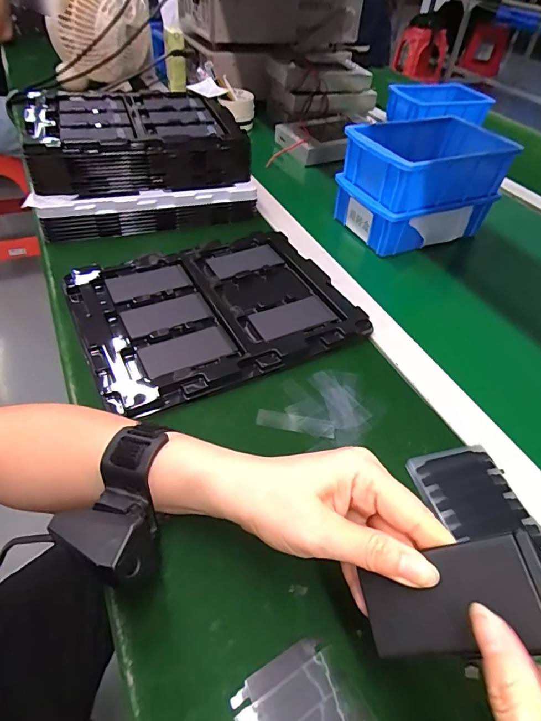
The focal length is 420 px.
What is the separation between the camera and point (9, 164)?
4.431 ft

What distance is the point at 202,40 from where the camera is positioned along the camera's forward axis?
0.87 m

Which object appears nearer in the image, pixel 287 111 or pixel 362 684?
pixel 362 684

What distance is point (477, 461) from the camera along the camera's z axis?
348mm

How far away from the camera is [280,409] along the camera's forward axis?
1.257 ft

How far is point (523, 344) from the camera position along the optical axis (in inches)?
21.17

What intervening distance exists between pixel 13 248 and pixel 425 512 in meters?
1.80

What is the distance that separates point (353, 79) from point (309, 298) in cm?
64.1

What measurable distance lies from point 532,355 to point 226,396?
39.6cm

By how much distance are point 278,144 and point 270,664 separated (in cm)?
81.5

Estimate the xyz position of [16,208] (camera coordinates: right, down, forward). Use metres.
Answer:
(-1.026, -0.613, 1.709)

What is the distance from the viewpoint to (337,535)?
211mm

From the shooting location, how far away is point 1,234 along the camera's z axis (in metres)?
1.73

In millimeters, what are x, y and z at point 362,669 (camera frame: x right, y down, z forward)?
(55, 186, 254)

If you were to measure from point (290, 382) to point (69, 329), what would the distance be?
0.23 m

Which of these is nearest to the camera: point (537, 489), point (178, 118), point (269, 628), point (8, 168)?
point (269, 628)

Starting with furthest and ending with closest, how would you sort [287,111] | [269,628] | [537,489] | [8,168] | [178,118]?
[8,168] → [287,111] → [178,118] → [537,489] → [269,628]

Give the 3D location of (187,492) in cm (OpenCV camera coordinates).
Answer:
(-4.9, 7.8, 25.1)

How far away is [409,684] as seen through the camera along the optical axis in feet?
0.81

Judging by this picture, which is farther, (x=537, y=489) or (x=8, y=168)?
(x=8, y=168)

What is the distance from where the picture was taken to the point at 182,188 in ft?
1.85

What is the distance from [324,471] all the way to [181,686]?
150 millimetres

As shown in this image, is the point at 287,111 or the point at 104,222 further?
the point at 287,111
